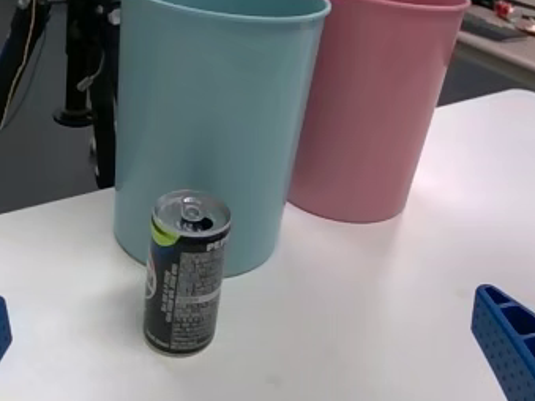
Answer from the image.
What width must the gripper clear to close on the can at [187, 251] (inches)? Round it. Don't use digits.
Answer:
two inches
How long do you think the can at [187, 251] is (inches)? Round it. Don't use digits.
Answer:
four inches
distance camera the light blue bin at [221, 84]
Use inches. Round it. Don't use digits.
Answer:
seventeen inches
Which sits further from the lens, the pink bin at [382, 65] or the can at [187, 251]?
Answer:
the pink bin
